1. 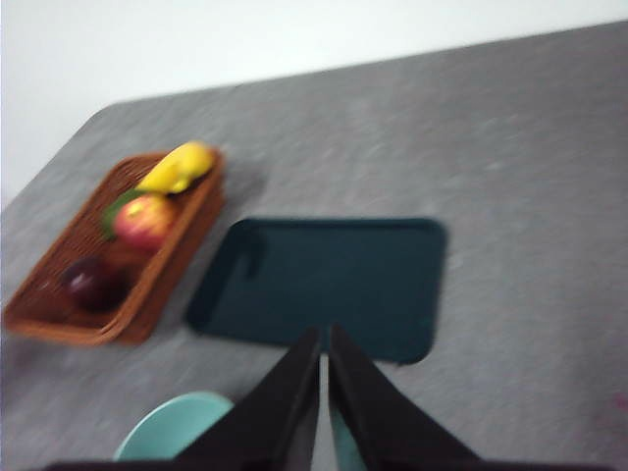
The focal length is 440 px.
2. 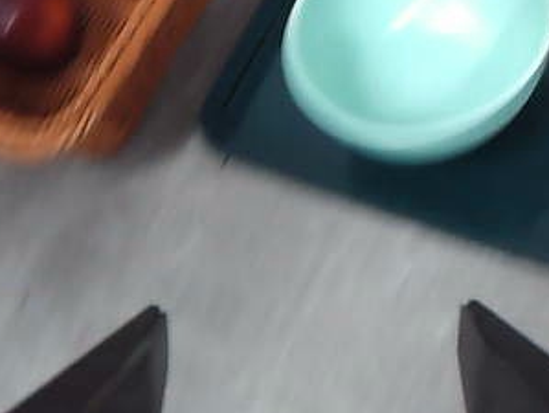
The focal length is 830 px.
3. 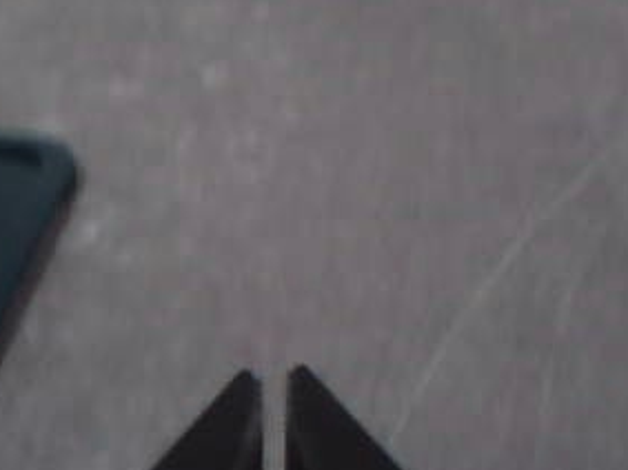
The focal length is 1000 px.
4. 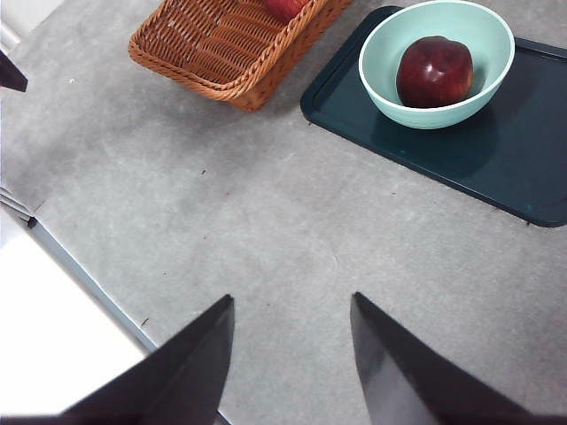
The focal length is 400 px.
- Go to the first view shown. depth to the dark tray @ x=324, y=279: 18 inches.
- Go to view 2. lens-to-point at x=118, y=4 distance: 20 inches.
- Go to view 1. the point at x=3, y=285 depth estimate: 26 inches.
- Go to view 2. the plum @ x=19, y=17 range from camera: 18 inches.
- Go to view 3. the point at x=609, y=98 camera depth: 19 inches.
